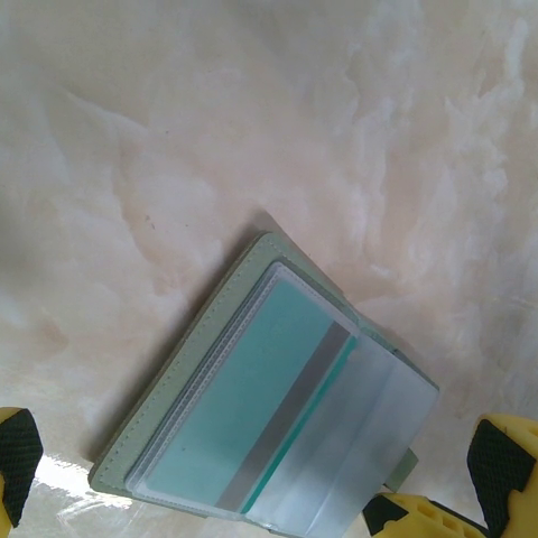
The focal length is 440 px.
- To get my fingers lined up with the teal credit card, which way and how far do I move sideways?
- Measured left/right from the fingertips, the teal credit card sits 0.7 centimetres right.
- How far away along the pointing direction is the teal credit card from the gripper fingertips?
- Counting only the direction the gripper points, the teal credit card is ahead of the jaw tips by 6.2 centimetres.
